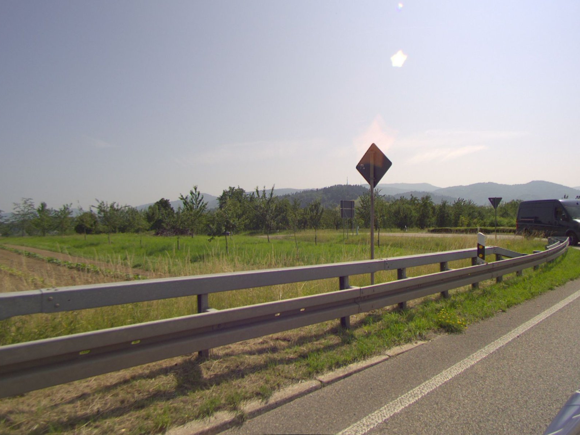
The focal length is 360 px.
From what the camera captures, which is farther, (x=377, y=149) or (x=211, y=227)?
(x=211, y=227)

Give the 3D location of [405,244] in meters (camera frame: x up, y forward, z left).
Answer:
(-2.16, 29.46, -9.50)

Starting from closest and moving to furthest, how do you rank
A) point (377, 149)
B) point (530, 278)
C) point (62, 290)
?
point (377, 149)
point (530, 278)
point (62, 290)

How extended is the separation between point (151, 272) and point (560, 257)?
17.1 meters

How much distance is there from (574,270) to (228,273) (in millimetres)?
12289

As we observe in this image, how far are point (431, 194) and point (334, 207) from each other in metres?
19.5

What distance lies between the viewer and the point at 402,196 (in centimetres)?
7322

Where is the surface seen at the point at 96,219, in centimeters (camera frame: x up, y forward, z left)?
(-14, 3403, 1800)

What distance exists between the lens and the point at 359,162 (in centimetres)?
689

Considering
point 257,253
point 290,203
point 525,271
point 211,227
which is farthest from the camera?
point 290,203

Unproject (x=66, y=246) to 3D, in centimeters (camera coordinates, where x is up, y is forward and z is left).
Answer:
(-252, 3339, 2038)

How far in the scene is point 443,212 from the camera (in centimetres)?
6506

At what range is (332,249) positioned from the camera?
24.1m

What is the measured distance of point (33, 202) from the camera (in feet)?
183

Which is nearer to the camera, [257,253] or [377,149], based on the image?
[377,149]

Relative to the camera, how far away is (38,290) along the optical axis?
13114mm

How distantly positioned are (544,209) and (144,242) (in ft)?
101

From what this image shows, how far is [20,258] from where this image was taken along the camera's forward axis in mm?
23491

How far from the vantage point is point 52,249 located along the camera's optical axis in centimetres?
3022

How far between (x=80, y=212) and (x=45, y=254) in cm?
1352

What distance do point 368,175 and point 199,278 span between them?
10.8m

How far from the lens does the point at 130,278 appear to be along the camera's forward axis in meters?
15.2

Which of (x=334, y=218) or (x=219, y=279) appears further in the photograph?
(x=334, y=218)
